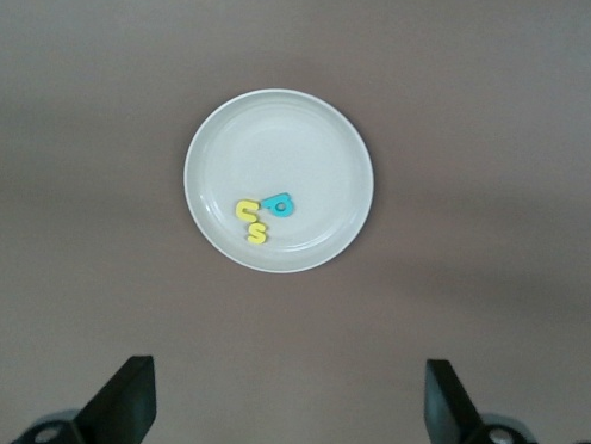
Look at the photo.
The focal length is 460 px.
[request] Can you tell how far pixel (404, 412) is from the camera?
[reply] I'd estimate 58.2 cm.
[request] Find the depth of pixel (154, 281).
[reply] Estimated at 56.5 cm.
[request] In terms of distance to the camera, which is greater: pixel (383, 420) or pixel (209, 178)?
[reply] Pixel (383, 420), it's more distant.
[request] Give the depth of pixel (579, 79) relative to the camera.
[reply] 44.2 cm or so.
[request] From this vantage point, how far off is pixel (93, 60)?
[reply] That's 49.0 cm.
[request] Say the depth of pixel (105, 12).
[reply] It's 47.3 cm away.
